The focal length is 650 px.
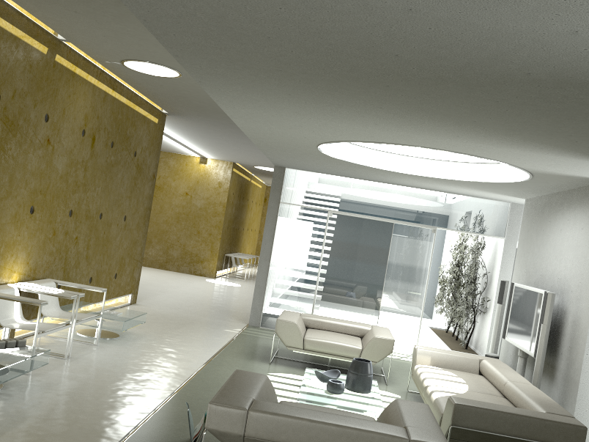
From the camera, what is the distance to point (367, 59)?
12.1ft

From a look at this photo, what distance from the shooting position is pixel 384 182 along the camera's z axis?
1062 cm

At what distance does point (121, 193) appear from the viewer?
9.66 meters

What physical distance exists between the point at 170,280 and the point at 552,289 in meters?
10.0

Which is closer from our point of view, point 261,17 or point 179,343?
point 261,17

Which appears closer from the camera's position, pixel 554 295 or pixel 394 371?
pixel 554 295

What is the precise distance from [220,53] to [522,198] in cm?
683

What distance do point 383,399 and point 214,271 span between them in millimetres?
11400

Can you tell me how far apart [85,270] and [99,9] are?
410 centimetres

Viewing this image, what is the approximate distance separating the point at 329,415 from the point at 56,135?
4.85 meters

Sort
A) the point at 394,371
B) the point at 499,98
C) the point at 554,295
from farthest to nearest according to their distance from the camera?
1. the point at 394,371
2. the point at 554,295
3. the point at 499,98

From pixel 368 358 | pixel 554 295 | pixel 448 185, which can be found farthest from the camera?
pixel 448 185

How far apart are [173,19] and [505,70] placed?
1788 mm

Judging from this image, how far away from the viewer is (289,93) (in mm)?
4930

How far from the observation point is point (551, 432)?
492 cm

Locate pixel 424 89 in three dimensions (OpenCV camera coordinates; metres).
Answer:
(0.83, -0.83, 4.16)

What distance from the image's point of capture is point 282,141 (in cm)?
767

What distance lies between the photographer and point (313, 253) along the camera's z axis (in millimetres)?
10763

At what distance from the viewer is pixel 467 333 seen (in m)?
11.7

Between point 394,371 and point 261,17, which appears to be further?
point 394,371

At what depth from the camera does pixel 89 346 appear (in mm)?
7388

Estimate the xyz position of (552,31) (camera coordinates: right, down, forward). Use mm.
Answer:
(1098, -809, 2801)

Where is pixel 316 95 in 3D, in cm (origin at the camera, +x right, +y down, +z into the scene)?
(17, -93, 485)
